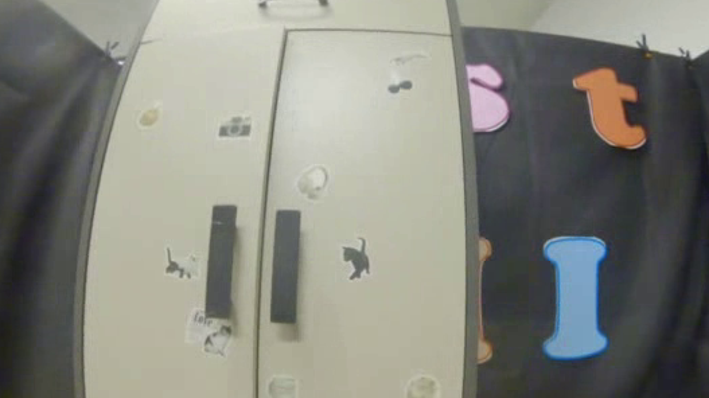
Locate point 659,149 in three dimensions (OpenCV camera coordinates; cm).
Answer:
(80.4, -18.1, 93.6)

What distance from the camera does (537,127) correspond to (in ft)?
3.29

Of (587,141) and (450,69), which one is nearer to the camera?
(450,69)

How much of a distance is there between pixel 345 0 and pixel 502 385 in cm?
92.4

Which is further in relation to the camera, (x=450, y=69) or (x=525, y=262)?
(x=525, y=262)

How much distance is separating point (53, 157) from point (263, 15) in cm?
68.0

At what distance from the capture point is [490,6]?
2.24 meters

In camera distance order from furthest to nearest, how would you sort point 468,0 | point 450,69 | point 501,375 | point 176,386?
point 468,0
point 501,375
point 450,69
point 176,386

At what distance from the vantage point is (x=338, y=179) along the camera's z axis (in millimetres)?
539

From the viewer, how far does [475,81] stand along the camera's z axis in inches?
42.06

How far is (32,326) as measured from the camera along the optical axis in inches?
30.14

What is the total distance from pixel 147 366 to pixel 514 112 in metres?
1.00

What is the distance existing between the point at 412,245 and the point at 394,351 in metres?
0.15

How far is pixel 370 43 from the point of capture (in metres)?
0.63

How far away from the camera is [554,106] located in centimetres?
101.7

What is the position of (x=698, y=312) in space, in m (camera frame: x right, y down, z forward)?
(0.872, 0.284, 0.796)

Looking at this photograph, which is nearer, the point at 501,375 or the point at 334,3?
the point at 334,3

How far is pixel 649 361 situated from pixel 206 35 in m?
1.19

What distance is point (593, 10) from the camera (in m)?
1.67

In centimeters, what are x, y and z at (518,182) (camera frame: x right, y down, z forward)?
(38.4, -5.3, 96.1)

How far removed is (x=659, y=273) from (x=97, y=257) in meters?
1.13

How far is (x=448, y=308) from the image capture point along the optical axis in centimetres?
48.9

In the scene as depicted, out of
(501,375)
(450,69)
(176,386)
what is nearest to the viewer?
(176,386)
